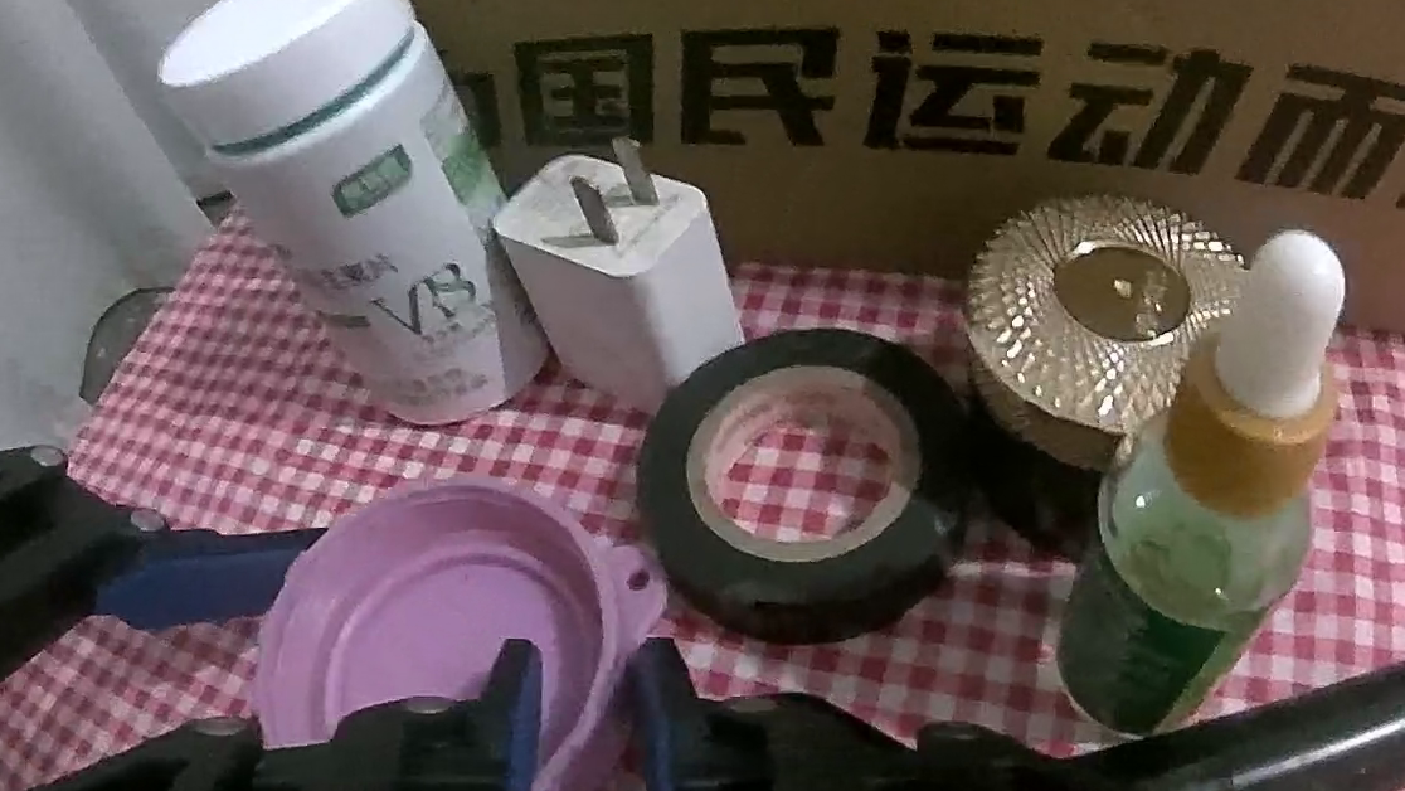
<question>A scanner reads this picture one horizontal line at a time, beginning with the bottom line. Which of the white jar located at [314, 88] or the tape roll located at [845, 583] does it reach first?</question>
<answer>the tape roll</answer>
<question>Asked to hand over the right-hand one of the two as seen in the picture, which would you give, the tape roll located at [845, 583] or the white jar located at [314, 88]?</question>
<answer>the tape roll</answer>
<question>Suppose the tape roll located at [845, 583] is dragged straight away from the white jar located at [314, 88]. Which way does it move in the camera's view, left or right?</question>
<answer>right</answer>
